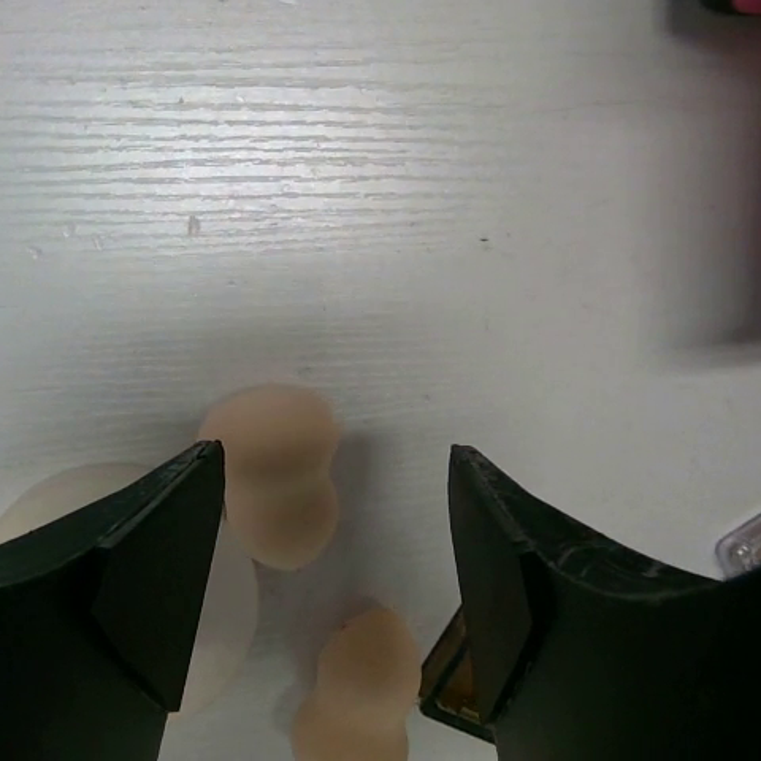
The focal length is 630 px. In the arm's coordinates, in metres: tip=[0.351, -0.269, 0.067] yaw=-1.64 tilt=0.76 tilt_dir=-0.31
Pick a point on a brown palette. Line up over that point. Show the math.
Brown palette: at (447, 685)
Where the gripper would land: (319, 436)
Offset right in the picture ≈ 0.049 m
Offset up in the picture ≈ -0.100 m
Picture right, in the arm's axes = (cos(yaw), sin(yaw)) = (cos(-1.64), sin(-1.64)) = (-0.069, -0.998)
Picture up, in the arm's axes = (-sin(yaw), cos(yaw)) = (0.998, -0.069)
Move = offset right × picture right + offset up × picture up = 0.049 × (-0.069, -0.998) + (-0.100) × (0.998, -0.069) = (-0.103, -0.042) m
Goal = tip + move = (0.351, -0.269) + (-0.103, -0.042) = (0.248, -0.311) m
Distance to move = √((-0.103)² + (-0.042)²) = 0.111 m
Lined up already (within 0.02 m)? 0.111 ≥ 0.02, so no
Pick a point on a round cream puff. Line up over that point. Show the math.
Round cream puff: at (59, 495)
Where the gripper would land: (319, 436)
Offset right in the picture ≈ -0.073 m
Offset up in the picture ≈ -0.018 m
Picture right, in the arm's axes = (cos(yaw), sin(yaw)) = (cos(-1.64), sin(-1.64)) = (-0.069, -0.998)
Picture up, in the arm's axes = (-sin(yaw), cos(yaw)) = (0.998, -0.069)
Move = offset right × picture right + offset up × picture up = -0.073 × (-0.069, -0.998) + (-0.018) × (0.998, -0.069) = (-0.013, 0.074) m
Goal = tip + move = (0.351, -0.269) + (-0.013, 0.074) = (0.338, -0.195) m
Distance to move = √((-0.013)² + 0.074²) = 0.075 m
Lined up already (within 0.02 m)? 0.075 ≥ 0.02, so no
